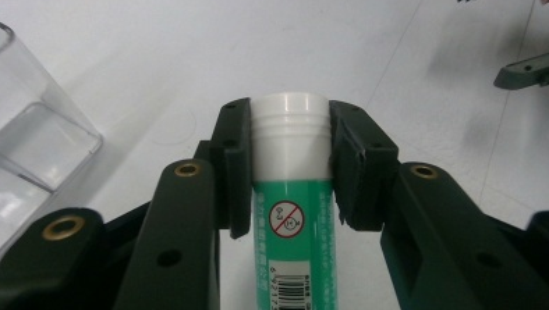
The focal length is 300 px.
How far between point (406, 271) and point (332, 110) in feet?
0.173

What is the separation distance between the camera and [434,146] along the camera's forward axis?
0.699 feet

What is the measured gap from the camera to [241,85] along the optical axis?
0.711 feet

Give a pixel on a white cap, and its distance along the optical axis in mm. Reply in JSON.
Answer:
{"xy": [290, 116], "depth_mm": 87}

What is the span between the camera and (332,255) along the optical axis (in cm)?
8.4

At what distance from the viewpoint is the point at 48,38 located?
0.215 m

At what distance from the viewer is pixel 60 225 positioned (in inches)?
2.44

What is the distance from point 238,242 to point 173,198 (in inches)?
4.36

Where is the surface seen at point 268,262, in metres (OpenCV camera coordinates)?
(-0.002, 0.029, 0.081)

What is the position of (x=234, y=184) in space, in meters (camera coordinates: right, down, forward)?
(-0.011, 0.008, 0.081)

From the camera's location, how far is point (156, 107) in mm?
201

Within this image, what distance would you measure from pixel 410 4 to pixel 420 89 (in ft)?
0.321

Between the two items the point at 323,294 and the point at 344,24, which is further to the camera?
the point at 344,24

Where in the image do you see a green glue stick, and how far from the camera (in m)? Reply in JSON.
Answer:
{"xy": [291, 224], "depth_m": 0.081}

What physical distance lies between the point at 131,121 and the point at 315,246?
16.1 cm

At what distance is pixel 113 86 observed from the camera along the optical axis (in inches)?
8.02

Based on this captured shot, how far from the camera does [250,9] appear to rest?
9.89 inches

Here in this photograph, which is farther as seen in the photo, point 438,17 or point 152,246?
point 438,17

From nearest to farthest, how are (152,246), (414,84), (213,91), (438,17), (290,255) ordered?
(152,246) < (290,255) < (213,91) < (414,84) < (438,17)
